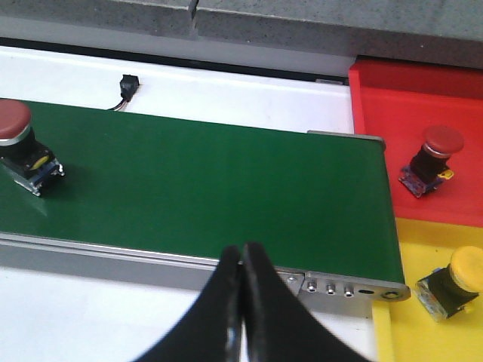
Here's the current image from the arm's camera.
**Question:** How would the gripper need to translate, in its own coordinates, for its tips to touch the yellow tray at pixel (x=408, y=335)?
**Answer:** From the current fingertip position, the yellow tray is reached by moving 14.2 centimeters to the right, 17.4 centimeters down and 15.6 centimeters forward.

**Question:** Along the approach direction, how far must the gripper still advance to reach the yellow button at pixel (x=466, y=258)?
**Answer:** The approach depth from the fingertips to the yellow button at pixel (x=466, y=258) is about 15.1 centimeters.

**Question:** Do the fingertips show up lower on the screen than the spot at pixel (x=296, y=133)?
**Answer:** Yes.

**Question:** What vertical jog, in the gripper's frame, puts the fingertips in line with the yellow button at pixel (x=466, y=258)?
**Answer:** For the arm to point straight at the yellow button at pixel (x=466, y=258), its up/down shift in the gripper frame is 9.3 centimeters down.

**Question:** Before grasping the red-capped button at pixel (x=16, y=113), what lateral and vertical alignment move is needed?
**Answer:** To aim the arm at the red-capped button at pixel (x=16, y=113), jog it 16.7 centimeters to the left and 1.5 centimeters up.

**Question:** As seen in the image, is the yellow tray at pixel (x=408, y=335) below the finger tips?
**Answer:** Yes.

